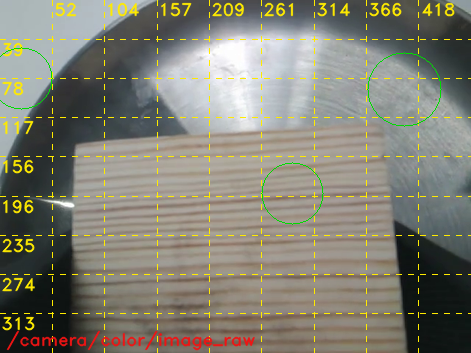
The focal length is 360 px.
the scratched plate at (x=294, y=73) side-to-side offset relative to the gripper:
1.1 inches right
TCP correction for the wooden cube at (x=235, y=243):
0.1 inches left and 1.0 inches up
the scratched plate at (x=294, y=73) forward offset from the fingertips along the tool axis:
3.0 inches
